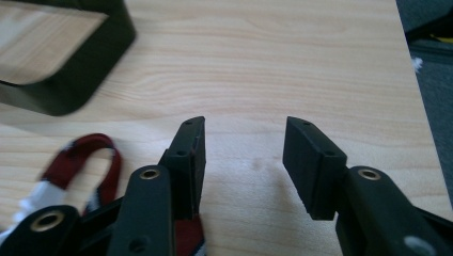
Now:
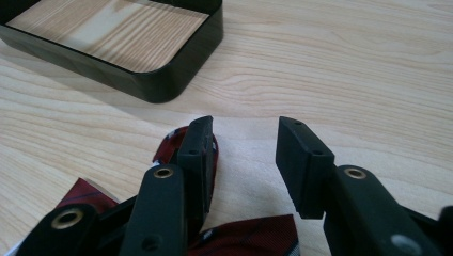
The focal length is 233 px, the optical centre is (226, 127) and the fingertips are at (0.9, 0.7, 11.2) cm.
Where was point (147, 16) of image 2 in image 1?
[53, 24]
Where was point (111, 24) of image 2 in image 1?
[10, 36]
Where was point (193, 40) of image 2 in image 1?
[94, 41]
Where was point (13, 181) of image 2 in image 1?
out of view
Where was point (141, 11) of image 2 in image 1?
[47, 19]
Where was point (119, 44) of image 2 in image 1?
[18, 57]
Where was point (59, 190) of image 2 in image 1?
out of view
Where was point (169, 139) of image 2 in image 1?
[65, 152]
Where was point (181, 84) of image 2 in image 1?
[86, 92]
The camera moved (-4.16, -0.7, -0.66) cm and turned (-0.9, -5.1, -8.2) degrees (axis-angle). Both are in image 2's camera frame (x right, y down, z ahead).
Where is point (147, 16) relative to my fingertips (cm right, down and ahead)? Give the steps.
In image 1: (53, 24)
Lens distortion: small
Without the rotation = (53, 24) rotated by (0.9, 5.1, 8.2) degrees = (98, 4)
Parallax in x = 98 − 147 = -49 px
Pixels from centre = 98 − 226 = -128 px
Depth = (focal length × move right − pixels from centre × move ahead) ÷ parallax = (233 × (-4.16) − (-128) × (-0.66)) ÷ (-49) = (-969.28 − 84.48) ÷ (-49) = -1053.76 ÷ (-49) = 21.5 cm
Right of the camera = (x − centre x) × depth ÷ focal length = (147 − 226) × 21.5 ÷ 233 = -7.3 cm
Down from the camera = (y − centre y) × depth ÷ focal length = (16 − 127) × 21.5 ÷ 233 = -10.2 cm
Offset = (right, down, depth) − fingertips = (-7.3, -10.2, 21.5) − (0.9, 0.7, 11.2) = (-8.2, -10.9, 10.3) cm
Between the fingers? no
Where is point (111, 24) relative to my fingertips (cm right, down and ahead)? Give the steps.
In image 1: (10, 36)
Lens distortion: small
Without the rotation = (10, 36) rotated by (0.9, 5.1, 8.2) degrees = (58, 12)
Parallax in x = 58 − 111 = -53 px
Pixels from centre = 58 − 226 = -168 px
Depth = (focal length × move right − pixels from centre × move ahead) ÷ parallax = (233 × (-4.16) − (-168) × (-0.66)) ÷ (-53) = (-969.28 − 110.88) ÷ (-53) = -1080.16 ÷ (-53) = 20.4 cm
Right of the camera ≈ -10.1 cm
Down from the camera ≈ -9.2 cm
Offset = (right, down, depth) − fingertips = (-10.1, -9.2, 20.4) − (0.9, 0.7, 11.2) = (-11.0, -9.9, 9.2) cm
Between the fingers? no
